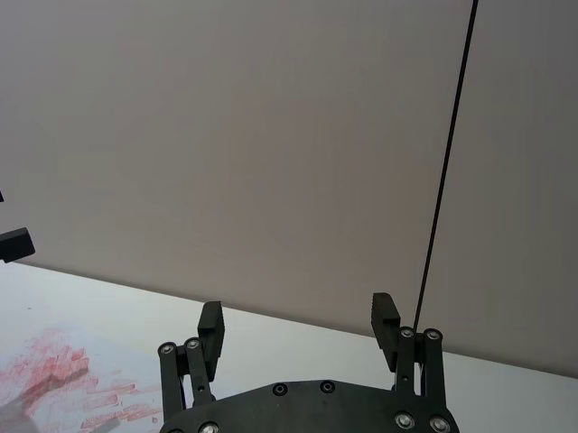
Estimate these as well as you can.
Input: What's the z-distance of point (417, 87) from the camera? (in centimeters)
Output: 32.9 cm
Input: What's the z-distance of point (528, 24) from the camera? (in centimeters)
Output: 28.3 cm
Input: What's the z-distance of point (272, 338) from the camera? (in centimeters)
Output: 44.9 cm
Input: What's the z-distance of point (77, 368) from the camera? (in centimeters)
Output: 40.1 cm
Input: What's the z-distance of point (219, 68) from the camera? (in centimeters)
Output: 39.2 cm
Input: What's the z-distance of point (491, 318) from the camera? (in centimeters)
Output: 38.6 cm
